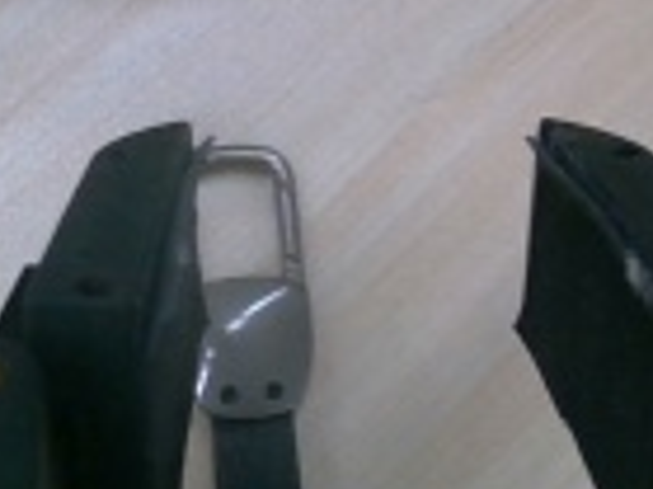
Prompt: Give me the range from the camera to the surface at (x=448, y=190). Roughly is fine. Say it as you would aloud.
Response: Seventeen centimetres.

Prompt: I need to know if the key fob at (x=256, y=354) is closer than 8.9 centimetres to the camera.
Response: Nope.

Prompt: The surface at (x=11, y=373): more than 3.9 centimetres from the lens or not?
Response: Yep.

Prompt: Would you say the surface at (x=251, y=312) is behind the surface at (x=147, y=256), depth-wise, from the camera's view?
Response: Yep.

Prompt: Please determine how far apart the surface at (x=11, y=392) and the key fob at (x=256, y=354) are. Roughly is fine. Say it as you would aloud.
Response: Nine centimetres.

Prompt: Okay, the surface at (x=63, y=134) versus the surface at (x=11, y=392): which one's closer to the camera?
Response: The surface at (x=11, y=392).

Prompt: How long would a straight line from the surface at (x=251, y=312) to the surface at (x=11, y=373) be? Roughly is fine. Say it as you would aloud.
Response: Nine centimetres.

